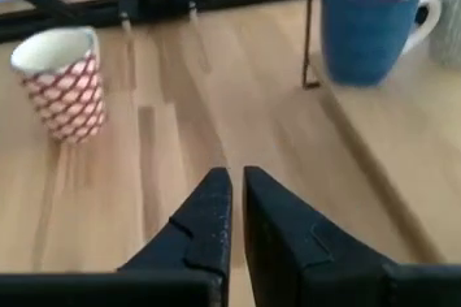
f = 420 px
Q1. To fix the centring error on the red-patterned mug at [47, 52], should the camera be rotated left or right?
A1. left

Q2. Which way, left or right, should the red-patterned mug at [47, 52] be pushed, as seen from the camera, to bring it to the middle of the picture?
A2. right

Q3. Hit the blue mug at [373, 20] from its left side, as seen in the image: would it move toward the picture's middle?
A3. no

